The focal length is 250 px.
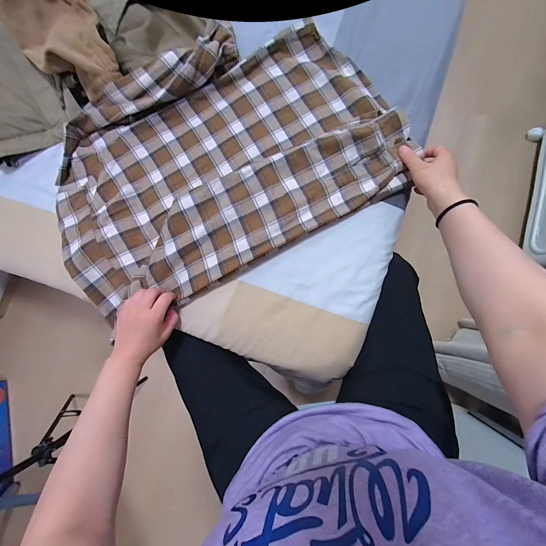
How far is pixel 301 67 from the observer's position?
1.716 feet

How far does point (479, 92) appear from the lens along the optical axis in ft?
3.730

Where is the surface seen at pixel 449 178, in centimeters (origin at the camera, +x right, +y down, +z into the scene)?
(28.1, -15.0, 40.6)

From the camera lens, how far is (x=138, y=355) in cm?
42.5

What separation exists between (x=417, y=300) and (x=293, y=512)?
0.437 m

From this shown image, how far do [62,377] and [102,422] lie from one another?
1429 millimetres

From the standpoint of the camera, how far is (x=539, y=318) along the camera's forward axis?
0.870 ft

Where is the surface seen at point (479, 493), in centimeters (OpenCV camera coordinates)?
(16.2, 17.3, 20.0)

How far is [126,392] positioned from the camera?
391 millimetres

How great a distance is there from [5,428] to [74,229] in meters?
1.302

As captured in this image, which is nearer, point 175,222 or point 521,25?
point 175,222

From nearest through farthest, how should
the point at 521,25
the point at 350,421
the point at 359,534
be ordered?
the point at 359,534 < the point at 350,421 < the point at 521,25

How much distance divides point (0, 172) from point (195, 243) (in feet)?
1.632

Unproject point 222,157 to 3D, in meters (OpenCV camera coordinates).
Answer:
(-0.103, -0.234, 0.518)

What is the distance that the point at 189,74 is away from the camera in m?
0.495

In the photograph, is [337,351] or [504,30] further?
[504,30]

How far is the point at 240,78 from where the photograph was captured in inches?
20.85

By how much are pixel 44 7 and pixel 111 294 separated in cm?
59.9

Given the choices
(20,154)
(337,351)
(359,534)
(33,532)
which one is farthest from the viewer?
(20,154)

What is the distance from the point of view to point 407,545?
166mm

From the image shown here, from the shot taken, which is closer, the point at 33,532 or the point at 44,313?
the point at 33,532

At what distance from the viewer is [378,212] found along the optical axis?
1.572 ft

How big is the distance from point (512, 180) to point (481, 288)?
117.3 cm
